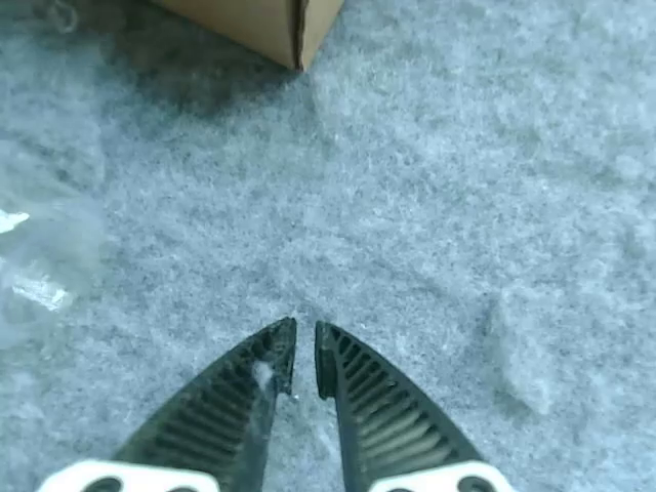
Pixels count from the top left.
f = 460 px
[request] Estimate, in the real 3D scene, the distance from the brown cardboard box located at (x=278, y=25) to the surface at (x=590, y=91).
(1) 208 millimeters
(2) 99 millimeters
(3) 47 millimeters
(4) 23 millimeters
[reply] 2
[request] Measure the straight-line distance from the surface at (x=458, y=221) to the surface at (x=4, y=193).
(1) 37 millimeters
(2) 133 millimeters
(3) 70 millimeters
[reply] 2
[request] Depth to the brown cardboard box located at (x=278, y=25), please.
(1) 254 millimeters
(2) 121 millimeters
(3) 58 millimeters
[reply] 2
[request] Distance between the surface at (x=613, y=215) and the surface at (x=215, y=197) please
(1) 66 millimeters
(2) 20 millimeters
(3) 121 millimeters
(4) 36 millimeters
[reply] 3
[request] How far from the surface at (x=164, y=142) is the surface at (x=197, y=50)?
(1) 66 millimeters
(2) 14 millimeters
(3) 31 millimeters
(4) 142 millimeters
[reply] 3
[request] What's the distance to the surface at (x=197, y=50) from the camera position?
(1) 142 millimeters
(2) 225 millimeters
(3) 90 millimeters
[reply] 1
